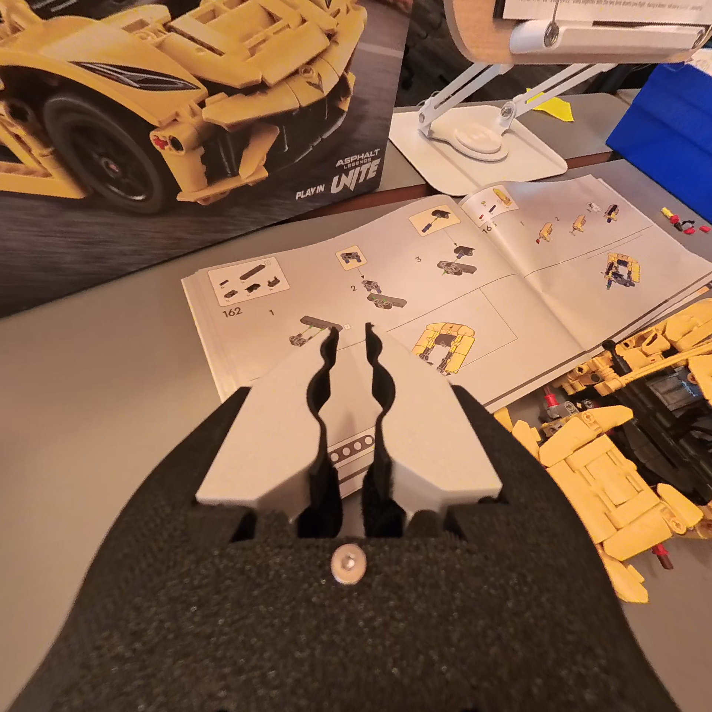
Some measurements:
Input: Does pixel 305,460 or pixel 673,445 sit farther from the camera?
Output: pixel 673,445
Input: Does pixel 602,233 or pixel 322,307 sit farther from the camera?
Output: pixel 602,233
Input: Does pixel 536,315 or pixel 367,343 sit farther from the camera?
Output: pixel 536,315
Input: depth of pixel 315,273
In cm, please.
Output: 25
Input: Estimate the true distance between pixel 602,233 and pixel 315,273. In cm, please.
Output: 34
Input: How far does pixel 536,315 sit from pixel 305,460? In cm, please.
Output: 23
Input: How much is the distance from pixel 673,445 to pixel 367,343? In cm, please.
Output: 20
